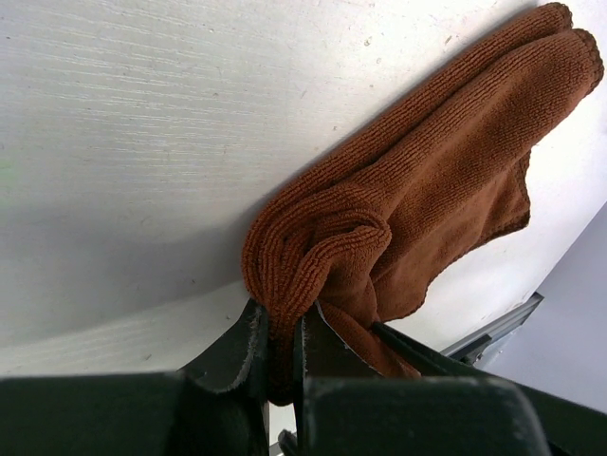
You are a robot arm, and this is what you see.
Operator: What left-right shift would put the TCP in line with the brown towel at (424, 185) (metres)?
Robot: Just about 0.06 metres right.
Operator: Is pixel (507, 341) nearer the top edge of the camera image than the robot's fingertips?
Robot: No.
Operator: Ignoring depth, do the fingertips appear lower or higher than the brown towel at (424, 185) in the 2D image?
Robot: The fingertips are lower in the 2D image.
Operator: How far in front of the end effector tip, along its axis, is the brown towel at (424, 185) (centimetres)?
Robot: The brown towel at (424, 185): 5 centimetres.
